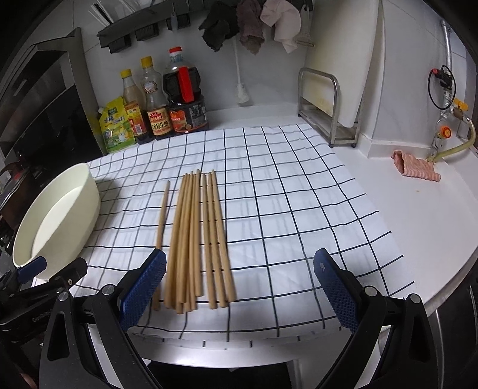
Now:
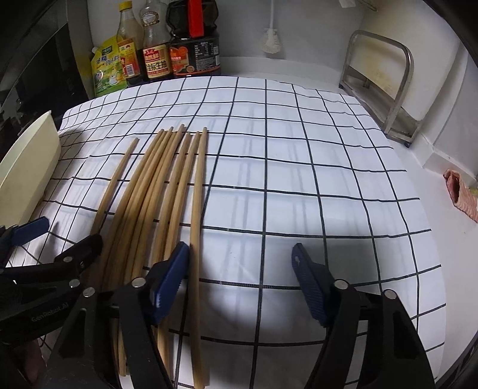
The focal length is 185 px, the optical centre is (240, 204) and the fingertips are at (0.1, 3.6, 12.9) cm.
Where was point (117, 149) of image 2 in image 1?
[155, 189]
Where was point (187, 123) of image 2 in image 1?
[200, 167]
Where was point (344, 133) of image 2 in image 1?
[299, 153]
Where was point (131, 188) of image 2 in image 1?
[179, 208]
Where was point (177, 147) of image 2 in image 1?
[199, 183]
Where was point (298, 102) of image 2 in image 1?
[267, 141]
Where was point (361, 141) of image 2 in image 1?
[311, 155]
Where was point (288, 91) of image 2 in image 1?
[259, 133]
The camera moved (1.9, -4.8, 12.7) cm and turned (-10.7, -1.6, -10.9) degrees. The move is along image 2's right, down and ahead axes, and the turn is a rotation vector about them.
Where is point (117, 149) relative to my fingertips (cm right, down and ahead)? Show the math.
In image 1: (155, 189)
Lens distortion: too large to triangulate
Depth: about 19.0 cm
Right of the camera: about -15.7 cm
Down from the camera: about -7.1 cm
Offset = (right, down, depth) - fingertips = (-15.7, -7.1, 19.0) - (0.1, 3.6, 12.9) = (-15.8, -10.7, 6.1) cm
Between the fingers? no
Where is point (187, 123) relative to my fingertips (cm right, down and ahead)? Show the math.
In image 1: (200, 167)
Lens distortion: too large to triangulate
Depth: about 21.2 cm
Right of the camera: about -6.7 cm
Down from the camera: about -10.4 cm
Offset = (right, down, depth) - fingertips = (-6.7, -10.4, 21.2) - (0.1, 3.6, 12.9) = (-6.8, -14.0, 8.3) cm
Between the fingers? no
